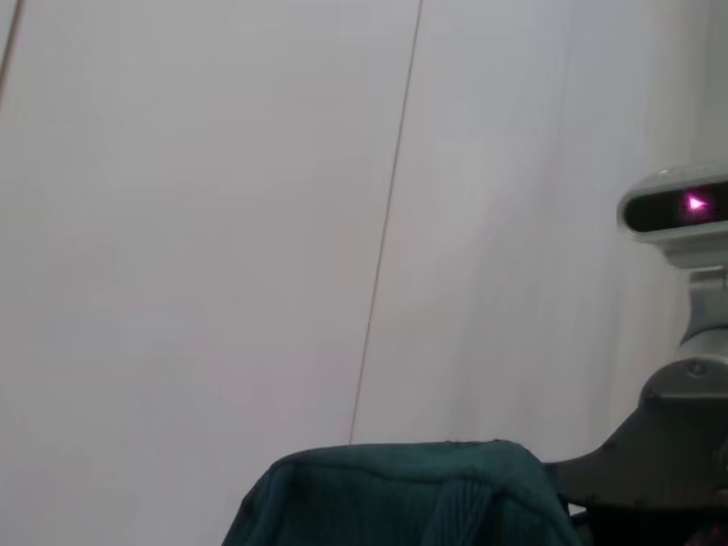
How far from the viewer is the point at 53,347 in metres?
0.434

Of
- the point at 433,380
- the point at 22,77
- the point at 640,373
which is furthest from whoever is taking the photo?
the point at 640,373

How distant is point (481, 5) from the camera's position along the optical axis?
81.6 centimetres

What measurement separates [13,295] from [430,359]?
43.3cm

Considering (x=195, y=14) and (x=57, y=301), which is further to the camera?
(x=195, y=14)

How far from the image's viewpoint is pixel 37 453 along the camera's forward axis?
1.408 feet

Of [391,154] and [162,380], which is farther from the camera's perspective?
[391,154]

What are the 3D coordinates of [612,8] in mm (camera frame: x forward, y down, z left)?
(1133, -378, -353)

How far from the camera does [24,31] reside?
1.357 feet

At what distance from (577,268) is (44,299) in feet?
2.590

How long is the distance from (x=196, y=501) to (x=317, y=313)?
0.171 meters

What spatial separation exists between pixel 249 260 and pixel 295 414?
131mm

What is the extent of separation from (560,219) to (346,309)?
0.459m

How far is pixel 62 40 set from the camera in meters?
0.431

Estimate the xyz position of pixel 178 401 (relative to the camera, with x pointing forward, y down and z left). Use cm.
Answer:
(50.8, 8.4, 12.1)

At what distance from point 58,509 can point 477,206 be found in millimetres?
524

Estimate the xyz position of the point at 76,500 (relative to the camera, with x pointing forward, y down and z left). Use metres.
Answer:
(0.450, 0.131, 0.165)

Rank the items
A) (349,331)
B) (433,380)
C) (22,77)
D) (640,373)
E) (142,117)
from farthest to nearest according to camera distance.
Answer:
1. (640,373)
2. (433,380)
3. (349,331)
4. (142,117)
5. (22,77)

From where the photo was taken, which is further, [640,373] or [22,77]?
[640,373]

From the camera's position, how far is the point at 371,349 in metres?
0.680

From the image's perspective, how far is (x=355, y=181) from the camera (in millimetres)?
653

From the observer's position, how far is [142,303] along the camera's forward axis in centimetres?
48.1

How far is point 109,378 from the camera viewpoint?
18.26 inches
